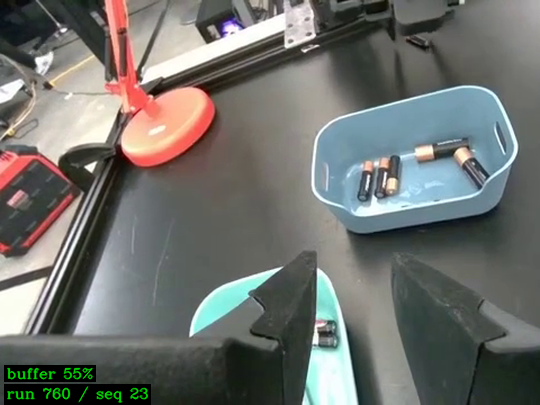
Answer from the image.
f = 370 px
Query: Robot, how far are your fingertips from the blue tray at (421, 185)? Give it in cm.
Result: approx. 23.7 cm
